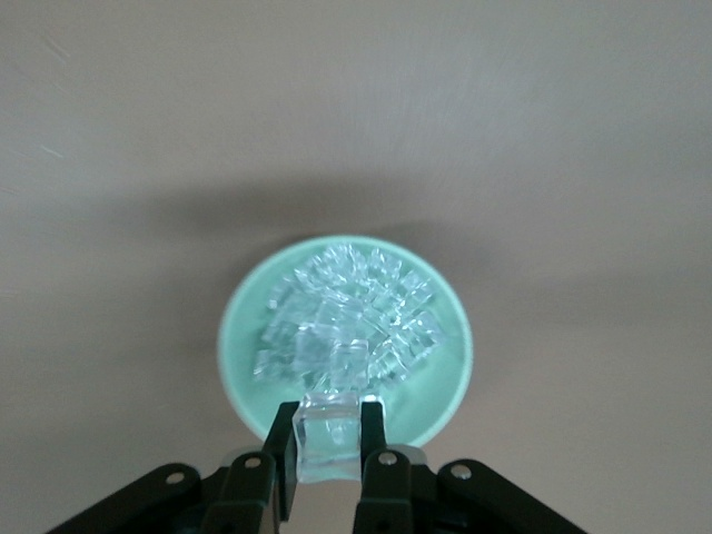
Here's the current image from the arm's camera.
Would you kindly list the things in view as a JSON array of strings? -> ["round pale green container", "clear cubes", "black gripper", "grey surface"]
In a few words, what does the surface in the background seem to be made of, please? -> Possibly smooth, brushed metal
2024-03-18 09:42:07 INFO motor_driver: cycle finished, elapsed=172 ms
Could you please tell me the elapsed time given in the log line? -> The elapsed time given in the log line is 172 ms.
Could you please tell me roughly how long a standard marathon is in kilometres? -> A standard marathon is about 42.2 kilometres long.
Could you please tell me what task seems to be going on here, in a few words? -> Picking up a clear cube
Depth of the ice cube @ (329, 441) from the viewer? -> About 14.2 cm.
